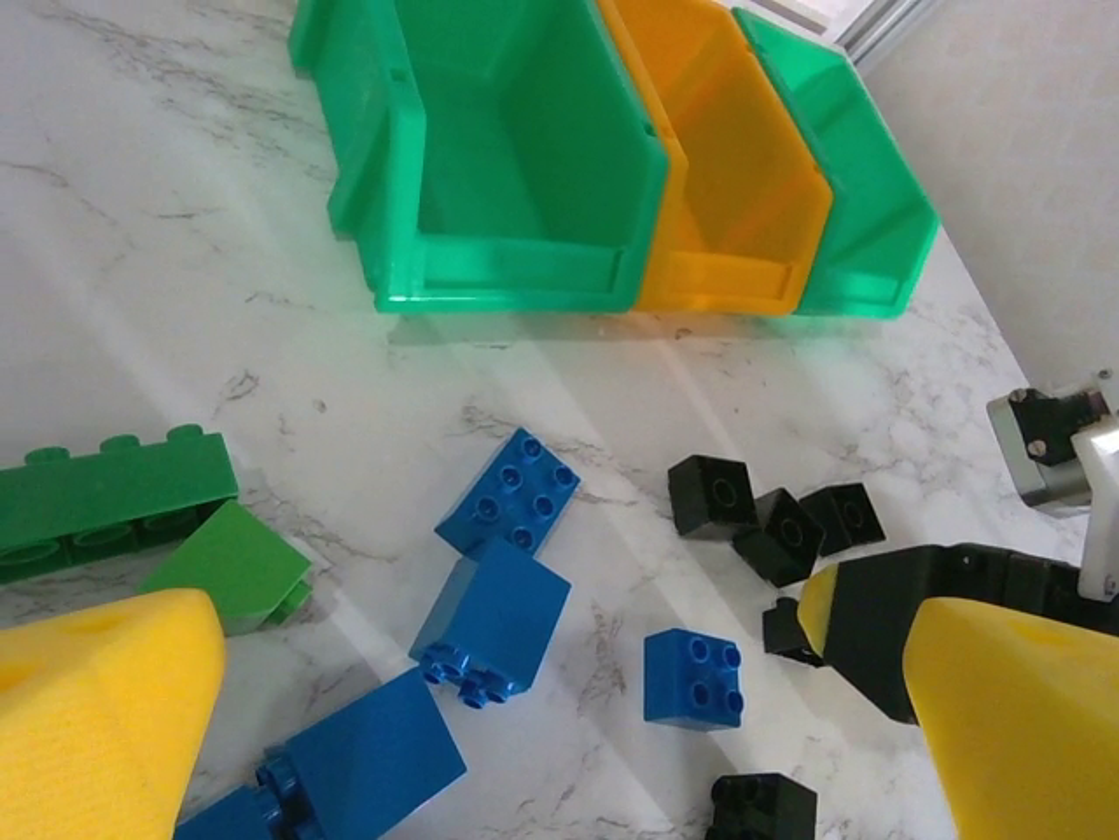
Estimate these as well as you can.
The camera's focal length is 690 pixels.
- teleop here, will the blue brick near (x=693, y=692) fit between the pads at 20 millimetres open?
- no
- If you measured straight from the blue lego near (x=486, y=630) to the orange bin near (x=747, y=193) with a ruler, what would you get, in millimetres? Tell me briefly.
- That's roughly 294 millimetres.
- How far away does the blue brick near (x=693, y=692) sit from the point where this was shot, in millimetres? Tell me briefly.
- Looks like 247 millimetres.
